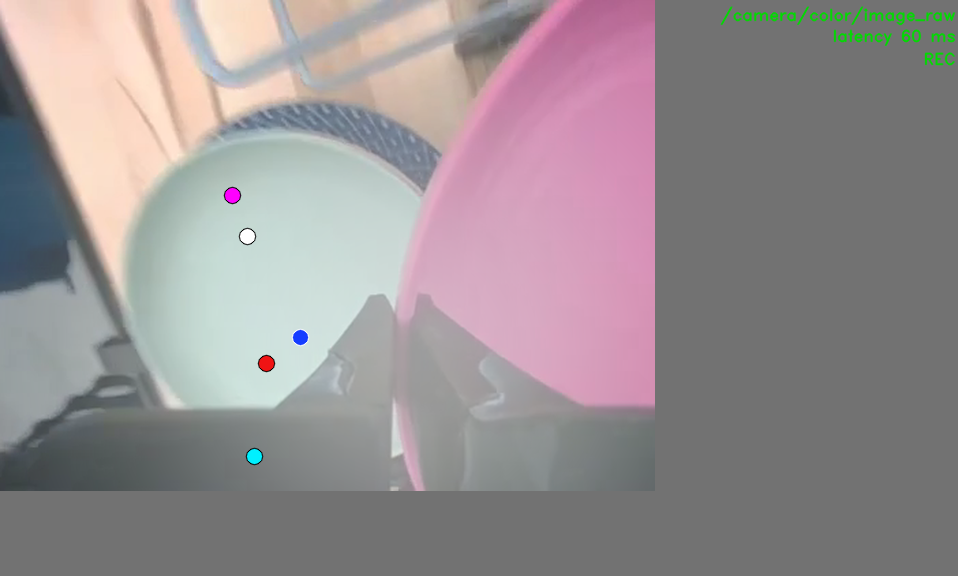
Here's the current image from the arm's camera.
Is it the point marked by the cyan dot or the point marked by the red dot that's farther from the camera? the point marked by the red dot
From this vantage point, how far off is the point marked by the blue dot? 0.267 m
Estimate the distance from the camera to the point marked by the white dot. 0.256 m
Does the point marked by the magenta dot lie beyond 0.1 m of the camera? yes
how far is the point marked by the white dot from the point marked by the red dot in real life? 0.079 m
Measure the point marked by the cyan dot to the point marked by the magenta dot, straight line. 0.220 m
